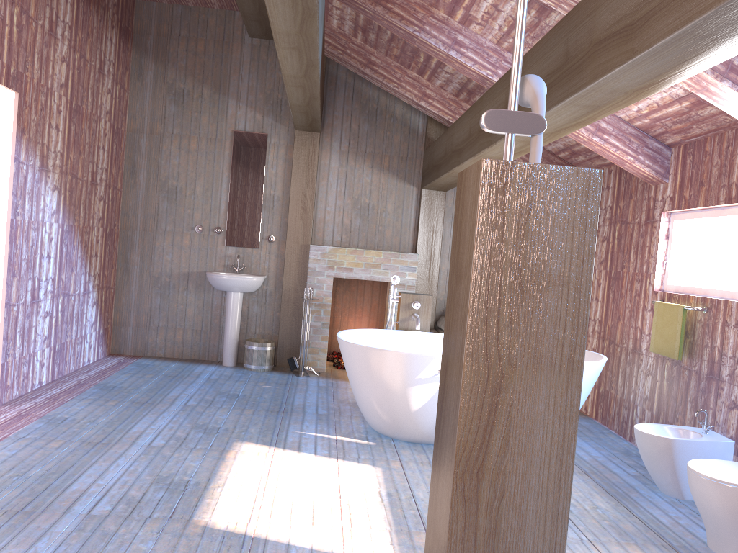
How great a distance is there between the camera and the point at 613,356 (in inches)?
208

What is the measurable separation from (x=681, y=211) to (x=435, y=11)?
2.24 m

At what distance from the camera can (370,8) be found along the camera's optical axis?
448 centimetres

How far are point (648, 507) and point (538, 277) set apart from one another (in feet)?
9.16

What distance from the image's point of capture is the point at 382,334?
518cm

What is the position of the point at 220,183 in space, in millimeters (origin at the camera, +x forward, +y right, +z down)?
(6637, -1545, -969)

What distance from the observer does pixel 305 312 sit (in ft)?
21.5

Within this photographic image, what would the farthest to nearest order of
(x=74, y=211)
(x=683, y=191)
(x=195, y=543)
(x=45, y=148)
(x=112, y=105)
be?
(x=112, y=105)
(x=74, y=211)
(x=45, y=148)
(x=683, y=191)
(x=195, y=543)

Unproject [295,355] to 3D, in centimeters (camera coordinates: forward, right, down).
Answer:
(668, -77, 82)

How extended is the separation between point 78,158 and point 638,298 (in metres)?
4.71

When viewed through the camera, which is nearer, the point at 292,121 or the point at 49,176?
the point at 49,176

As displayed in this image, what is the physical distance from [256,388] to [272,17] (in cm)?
326

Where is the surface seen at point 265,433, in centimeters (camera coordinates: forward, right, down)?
(428, -69, 105)

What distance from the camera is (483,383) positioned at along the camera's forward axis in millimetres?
1333

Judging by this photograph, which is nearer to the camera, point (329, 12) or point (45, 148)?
point (45, 148)

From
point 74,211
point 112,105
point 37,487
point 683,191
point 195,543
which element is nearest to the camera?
point 195,543

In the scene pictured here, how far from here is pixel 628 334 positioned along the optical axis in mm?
5049

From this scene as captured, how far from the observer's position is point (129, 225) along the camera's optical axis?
659 centimetres

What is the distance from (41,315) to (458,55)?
371 cm

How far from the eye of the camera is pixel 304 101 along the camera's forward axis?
5.23m

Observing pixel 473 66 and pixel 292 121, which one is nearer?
pixel 473 66

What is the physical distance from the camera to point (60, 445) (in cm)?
371

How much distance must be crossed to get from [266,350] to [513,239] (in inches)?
207
